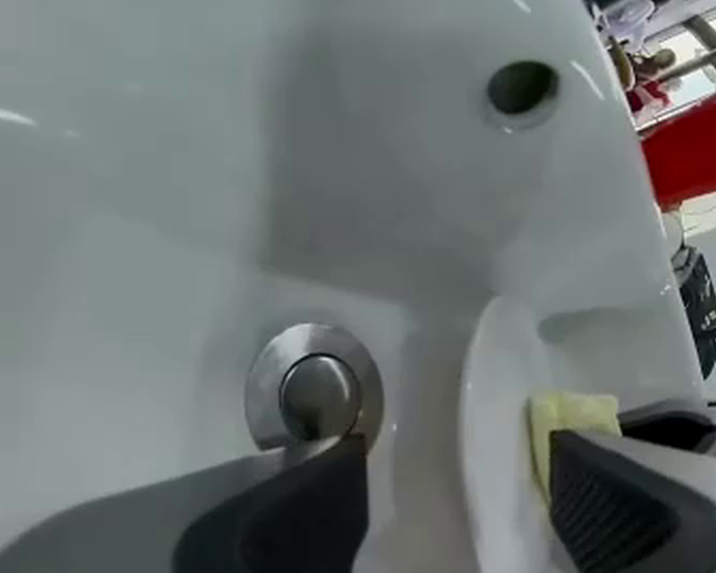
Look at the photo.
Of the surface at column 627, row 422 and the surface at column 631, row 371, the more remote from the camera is the surface at column 631, row 371.
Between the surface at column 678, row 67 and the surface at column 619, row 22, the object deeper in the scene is the surface at column 678, row 67.
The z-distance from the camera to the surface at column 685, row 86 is 7.6 feet.
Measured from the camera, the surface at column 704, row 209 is 6.9 feet away.
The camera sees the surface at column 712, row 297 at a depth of 4.8 feet.
